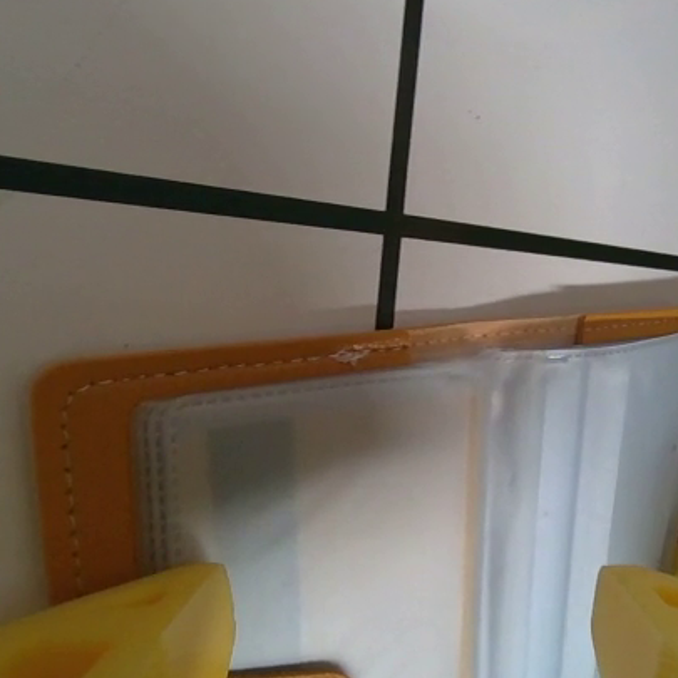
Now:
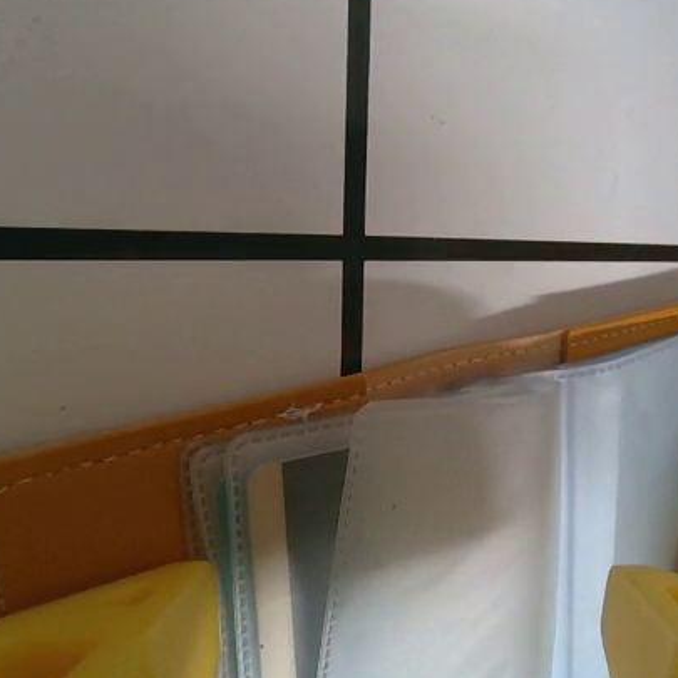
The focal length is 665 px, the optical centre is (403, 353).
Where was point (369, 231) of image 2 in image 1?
[407, 210]
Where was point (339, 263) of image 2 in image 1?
[379, 236]
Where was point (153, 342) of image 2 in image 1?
[211, 291]
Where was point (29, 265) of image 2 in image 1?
[109, 205]
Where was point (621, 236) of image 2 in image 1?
[625, 241]
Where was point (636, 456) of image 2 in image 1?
[633, 444]
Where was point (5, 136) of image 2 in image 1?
[101, 84]
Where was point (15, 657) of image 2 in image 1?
on the gripper
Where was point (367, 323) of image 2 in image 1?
[400, 296]
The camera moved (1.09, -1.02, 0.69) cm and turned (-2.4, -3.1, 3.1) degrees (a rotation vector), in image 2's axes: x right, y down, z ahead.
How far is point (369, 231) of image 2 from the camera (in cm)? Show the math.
Same point in image 1: (407, 210)
Lens distortion: small
With the camera's turn undone = (407, 210) rotated by (2.4, 3.1, -3.1) degrees = (435, 179)
Disparity in x = 435 - 369 = 66 px
Pixels from centre = 435 - 403 = 32 px
Depth = (focal length · move right - pixels from centre · move ahead) / disparity = (665 · 1.09 - 32 · 0.69) / 66 = (724.85 - 22.08) / 66 = 702.77 / 66 = 10.6 cm
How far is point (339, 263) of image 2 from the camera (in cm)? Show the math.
Same point in image 1: (379, 236)
Lens distortion: small
With the camera's turn undone = (379, 236) rotated by (2.4, 3.1, -3.1) degrees = (408, 208)
Disparity in x = 408 - 339 = 69 px
Pixels from centre = 408 - 403 = 5 px
Depth = (focal length · move right - pixels from centre · move ahead) / disparity = (665 · 1.09 - 5 · 0.69) / 69 = (724.85 - 3.45) / 69 = 721.4 / 69 = 10.5 cm
